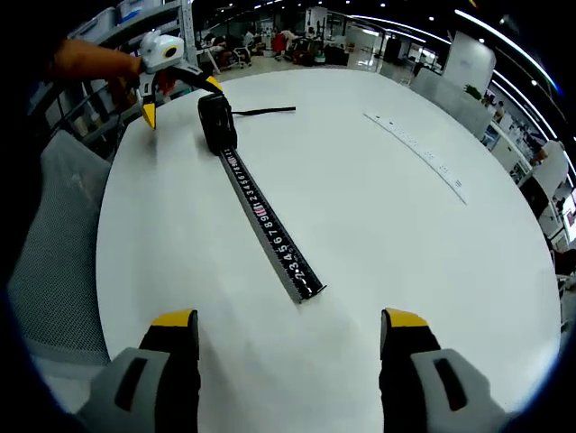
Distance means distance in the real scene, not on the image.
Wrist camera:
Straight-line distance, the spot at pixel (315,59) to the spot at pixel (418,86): 377.9 cm.
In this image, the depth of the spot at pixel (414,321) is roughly 7.9 cm.
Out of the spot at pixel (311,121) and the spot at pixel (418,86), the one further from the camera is the spot at pixel (418,86).
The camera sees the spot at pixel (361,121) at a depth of 34.6 cm.
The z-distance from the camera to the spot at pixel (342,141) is 29.5 cm.
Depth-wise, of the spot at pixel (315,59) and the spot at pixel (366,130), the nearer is the spot at pixel (366,130).
